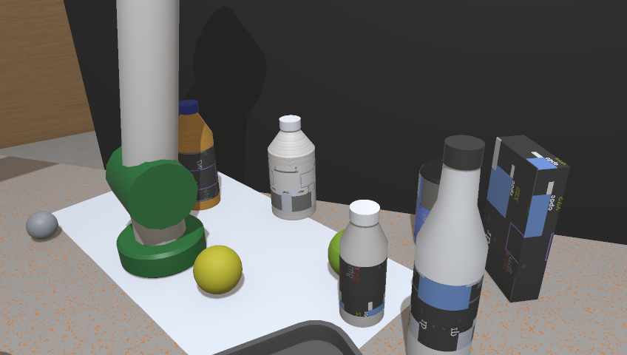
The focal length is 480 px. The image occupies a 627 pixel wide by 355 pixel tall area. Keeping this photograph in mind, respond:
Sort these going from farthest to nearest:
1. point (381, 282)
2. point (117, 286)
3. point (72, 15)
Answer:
point (72, 15) → point (117, 286) → point (381, 282)

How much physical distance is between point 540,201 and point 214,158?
45.4 centimetres

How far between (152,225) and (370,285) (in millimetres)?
264

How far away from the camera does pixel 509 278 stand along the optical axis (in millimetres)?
540

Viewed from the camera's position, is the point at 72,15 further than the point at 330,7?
Yes

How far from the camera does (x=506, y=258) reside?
0.543m

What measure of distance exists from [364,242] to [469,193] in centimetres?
13.0

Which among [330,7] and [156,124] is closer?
[156,124]

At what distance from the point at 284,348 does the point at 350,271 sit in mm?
103

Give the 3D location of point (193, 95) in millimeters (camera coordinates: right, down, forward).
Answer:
(-289, -197, 1158)

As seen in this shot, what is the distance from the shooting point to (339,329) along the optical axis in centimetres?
48.0

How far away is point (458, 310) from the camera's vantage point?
1.349ft

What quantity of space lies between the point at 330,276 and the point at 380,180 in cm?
53.7

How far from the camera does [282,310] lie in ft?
1.777

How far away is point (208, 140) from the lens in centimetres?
70.6

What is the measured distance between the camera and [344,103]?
104.4 centimetres

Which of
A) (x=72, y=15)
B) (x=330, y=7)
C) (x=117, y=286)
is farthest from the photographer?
(x=72, y=15)

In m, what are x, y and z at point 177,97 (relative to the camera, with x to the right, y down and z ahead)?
(-0.157, -0.092, 0.554)

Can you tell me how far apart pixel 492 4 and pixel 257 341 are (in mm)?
727

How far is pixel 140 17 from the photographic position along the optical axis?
49.3cm

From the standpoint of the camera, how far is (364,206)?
47.7cm

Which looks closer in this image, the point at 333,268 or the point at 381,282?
the point at 381,282

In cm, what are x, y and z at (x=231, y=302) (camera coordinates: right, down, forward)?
(-9.4, 14.4, 55.4)
